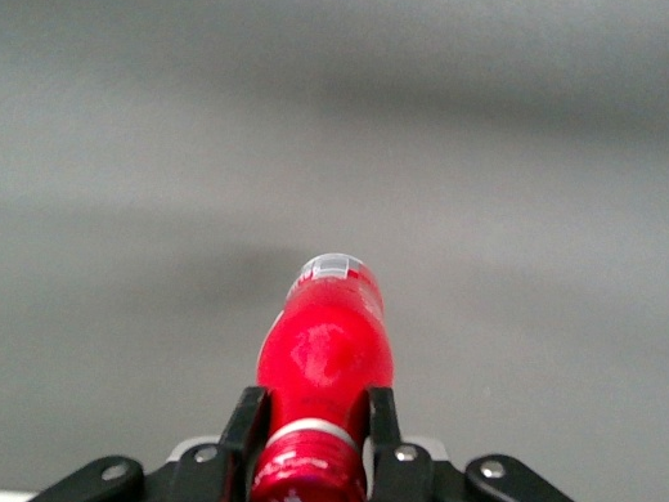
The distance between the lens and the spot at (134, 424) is 50.3 centimeters.
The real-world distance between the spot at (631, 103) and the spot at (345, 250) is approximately 28.6 centimeters.
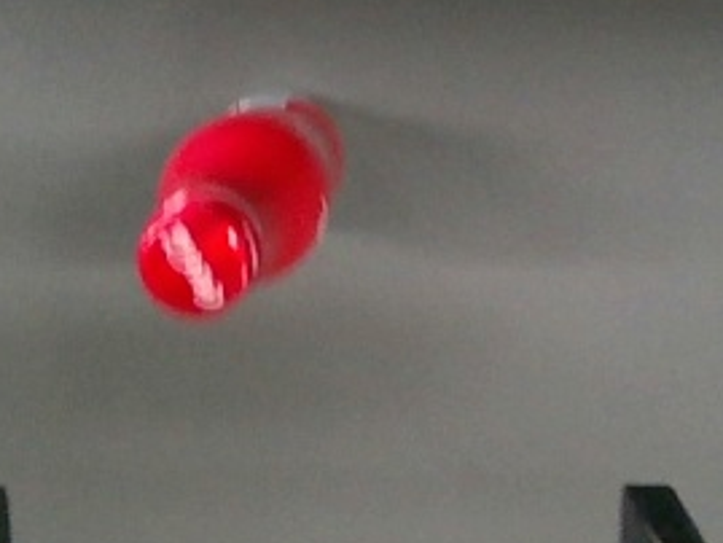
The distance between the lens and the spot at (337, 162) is 39.7 centimeters.
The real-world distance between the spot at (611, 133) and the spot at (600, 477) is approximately 14.6 centimeters.
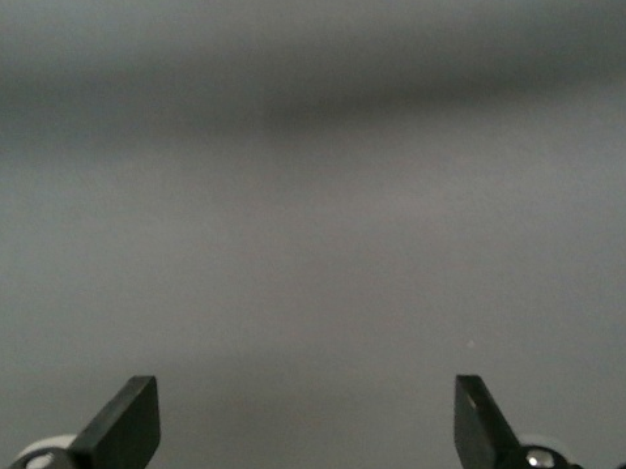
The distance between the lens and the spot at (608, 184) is 51.9 centimeters.
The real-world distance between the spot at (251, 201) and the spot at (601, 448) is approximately 45.6 centimeters.
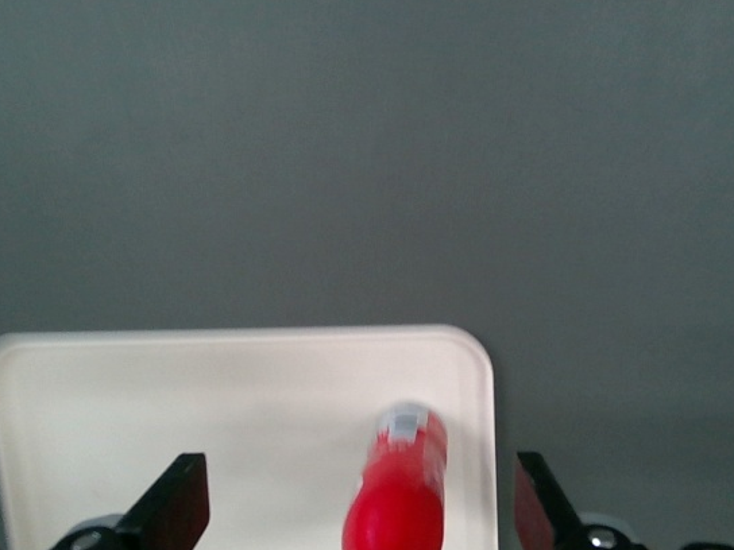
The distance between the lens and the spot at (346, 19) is 32.7 centimeters.
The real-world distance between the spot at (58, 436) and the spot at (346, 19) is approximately 36.8 centimeters.
